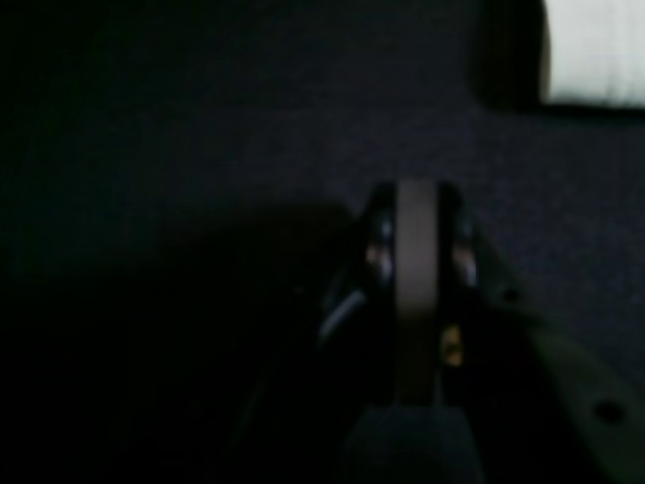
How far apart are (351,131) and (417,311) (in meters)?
0.063

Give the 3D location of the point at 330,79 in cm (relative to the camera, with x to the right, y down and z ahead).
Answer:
(0.3, -4.4, 14.4)

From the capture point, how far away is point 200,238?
6.00 inches

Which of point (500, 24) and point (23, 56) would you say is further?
point (23, 56)

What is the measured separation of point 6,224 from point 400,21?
0.429 ft

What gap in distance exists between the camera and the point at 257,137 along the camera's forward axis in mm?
149

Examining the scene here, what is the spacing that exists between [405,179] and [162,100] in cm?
7.5

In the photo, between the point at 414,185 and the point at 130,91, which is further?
the point at 130,91

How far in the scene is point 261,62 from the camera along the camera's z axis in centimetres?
15.1

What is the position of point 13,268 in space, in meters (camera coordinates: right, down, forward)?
(-0.089, 0.008, 0.171)

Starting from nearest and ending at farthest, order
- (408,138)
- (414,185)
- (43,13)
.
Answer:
(414,185) < (408,138) < (43,13)

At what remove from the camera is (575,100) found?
116 mm

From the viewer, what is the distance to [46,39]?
0.572 feet

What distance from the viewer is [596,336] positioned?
11.9 cm

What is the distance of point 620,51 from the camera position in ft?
0.358

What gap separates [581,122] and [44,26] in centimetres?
16.1

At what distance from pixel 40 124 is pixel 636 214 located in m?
0.171

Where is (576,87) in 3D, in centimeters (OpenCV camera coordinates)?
(5.9, -3.6, 11.3)

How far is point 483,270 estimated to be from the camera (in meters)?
0.086

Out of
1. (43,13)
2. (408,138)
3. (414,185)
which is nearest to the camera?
(414,185)

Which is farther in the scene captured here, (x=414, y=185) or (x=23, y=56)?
(x=23, y=56)

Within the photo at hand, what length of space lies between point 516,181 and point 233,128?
0.079 m

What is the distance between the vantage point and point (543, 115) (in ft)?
0.411
